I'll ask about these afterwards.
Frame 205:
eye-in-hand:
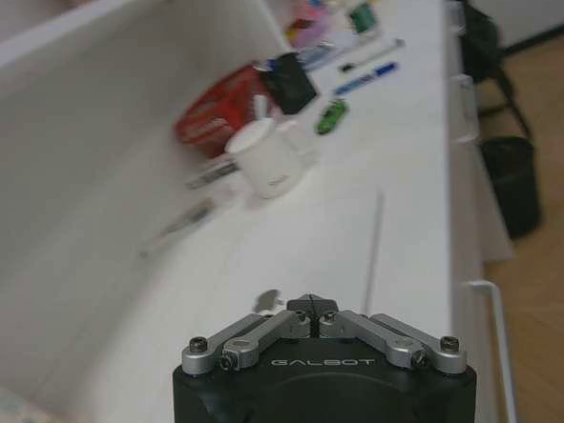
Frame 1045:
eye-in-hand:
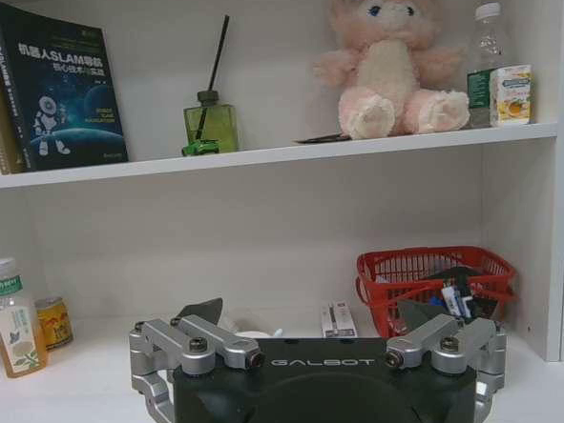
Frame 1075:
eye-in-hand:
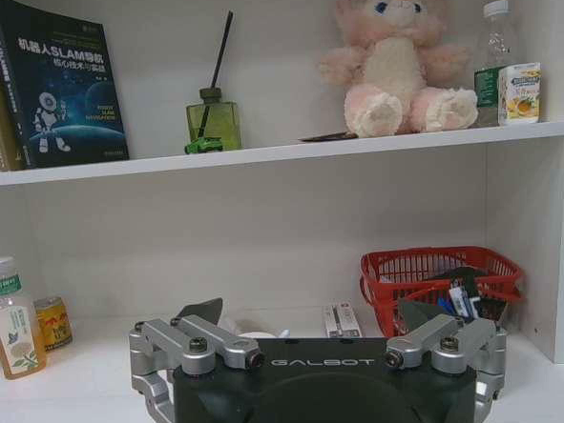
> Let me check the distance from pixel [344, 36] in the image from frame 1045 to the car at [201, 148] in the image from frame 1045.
12.1 in
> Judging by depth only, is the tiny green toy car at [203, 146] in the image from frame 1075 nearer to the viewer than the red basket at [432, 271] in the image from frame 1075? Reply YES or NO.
YES
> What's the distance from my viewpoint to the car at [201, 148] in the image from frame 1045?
22.4 in
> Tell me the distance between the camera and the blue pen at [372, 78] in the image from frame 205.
28.6 in
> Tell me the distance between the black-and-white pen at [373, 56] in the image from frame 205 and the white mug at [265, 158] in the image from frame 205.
17.0 in
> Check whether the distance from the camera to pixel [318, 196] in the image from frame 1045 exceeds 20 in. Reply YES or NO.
YES
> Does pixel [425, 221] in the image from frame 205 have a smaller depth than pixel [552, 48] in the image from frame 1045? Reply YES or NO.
YES
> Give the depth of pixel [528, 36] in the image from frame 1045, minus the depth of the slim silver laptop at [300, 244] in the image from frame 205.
3.4 in
